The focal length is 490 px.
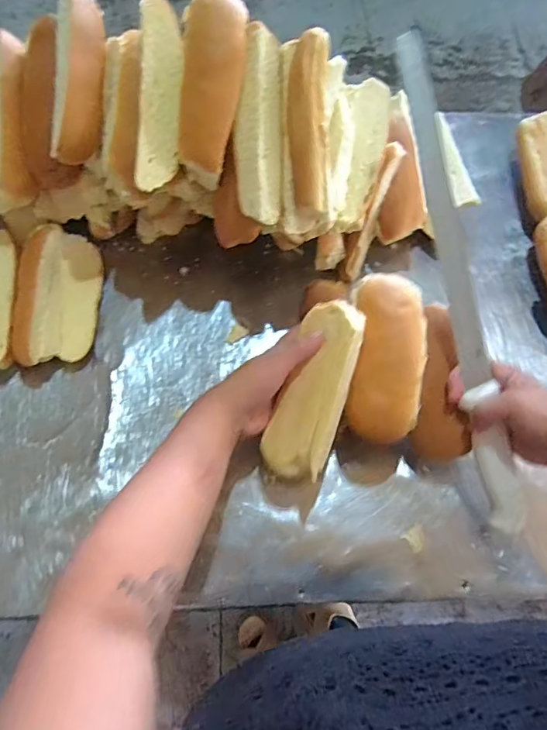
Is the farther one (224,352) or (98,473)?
(224,352)

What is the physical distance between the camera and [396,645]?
0.245 meters

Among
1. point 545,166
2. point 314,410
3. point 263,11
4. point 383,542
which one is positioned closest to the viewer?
point 314,410

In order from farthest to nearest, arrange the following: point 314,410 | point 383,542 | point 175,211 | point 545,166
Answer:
point 545,166 → point 175,211 → point 383,542 → point 314,410

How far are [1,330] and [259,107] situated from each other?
13.58 inches

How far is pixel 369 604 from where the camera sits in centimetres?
44.7

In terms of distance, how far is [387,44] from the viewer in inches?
77.97

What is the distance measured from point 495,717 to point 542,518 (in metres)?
0.326

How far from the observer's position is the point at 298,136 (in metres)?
0.431

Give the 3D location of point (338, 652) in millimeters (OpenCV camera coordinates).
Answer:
(32, 141, 238)

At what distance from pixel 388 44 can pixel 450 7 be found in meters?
0.262

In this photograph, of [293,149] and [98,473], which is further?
[98,473]

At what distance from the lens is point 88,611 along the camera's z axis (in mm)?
276

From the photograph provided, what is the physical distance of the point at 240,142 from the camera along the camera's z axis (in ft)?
1.436

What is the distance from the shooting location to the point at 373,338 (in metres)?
0.437

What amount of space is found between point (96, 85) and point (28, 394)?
31.5 centimetres

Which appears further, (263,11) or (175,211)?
(263,11)

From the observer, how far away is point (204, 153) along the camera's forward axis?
16.96 inches

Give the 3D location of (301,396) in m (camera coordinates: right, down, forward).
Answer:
(0.025, 0.028, 0.433)

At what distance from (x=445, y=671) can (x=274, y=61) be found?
458mm

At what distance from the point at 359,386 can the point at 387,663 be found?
0.242 m

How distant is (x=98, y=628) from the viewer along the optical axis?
0.870ft

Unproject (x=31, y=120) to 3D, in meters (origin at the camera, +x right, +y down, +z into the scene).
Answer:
(-0.240, -0.242, 0.482)
